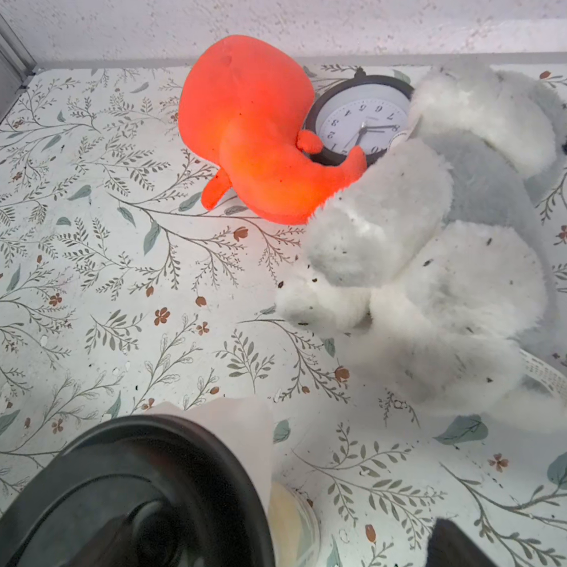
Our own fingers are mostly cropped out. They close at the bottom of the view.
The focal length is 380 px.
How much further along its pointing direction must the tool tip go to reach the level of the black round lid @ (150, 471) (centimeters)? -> 1.8
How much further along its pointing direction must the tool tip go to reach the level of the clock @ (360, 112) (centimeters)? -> 35.4
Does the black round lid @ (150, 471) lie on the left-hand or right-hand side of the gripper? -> left
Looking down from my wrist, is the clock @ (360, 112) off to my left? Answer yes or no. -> No
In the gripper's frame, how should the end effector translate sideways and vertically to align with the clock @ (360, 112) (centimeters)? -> right: 7.2; up: 9.5
